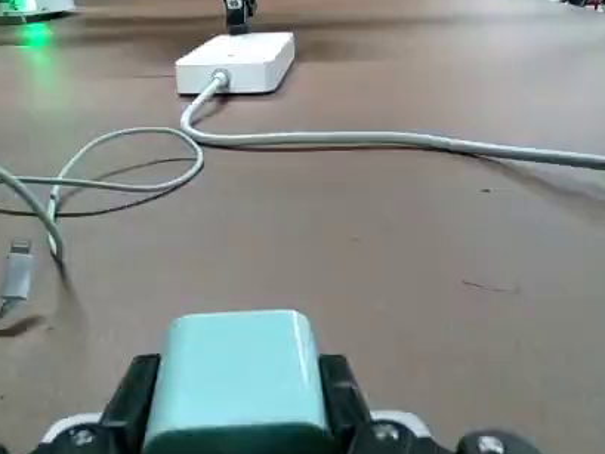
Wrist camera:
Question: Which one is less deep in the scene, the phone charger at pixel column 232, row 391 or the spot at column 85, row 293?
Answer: The phone charger at pixel column 232, row 391.

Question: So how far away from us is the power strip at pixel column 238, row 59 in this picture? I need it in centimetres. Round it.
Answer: Roughly 48 centimetres.

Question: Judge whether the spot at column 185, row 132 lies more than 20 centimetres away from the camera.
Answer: Yes.

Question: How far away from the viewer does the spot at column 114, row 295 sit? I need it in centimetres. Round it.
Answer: Roughly 22 centimetres.

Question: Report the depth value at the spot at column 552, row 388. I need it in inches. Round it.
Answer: Roughly 7 inches.

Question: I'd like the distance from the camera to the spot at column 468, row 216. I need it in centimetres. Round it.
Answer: Roughly 27 centimetres.

